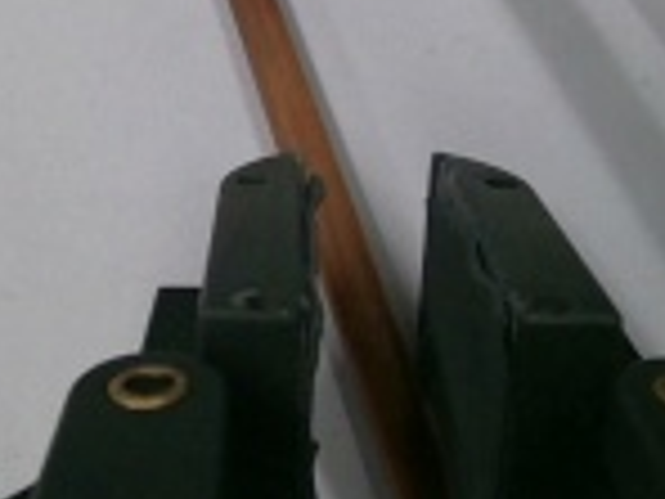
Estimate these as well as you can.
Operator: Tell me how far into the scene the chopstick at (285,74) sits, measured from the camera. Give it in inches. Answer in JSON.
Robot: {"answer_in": 5.1}
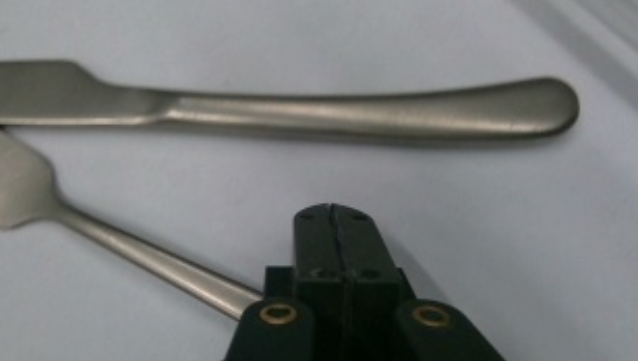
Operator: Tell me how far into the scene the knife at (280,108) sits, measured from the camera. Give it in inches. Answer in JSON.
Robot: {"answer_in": 4.8}
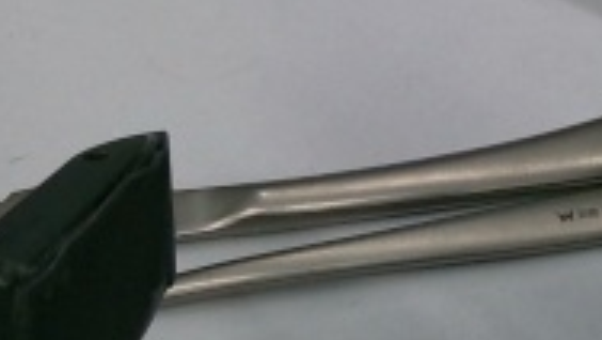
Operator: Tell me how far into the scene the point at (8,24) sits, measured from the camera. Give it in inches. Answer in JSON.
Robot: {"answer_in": 8.3}
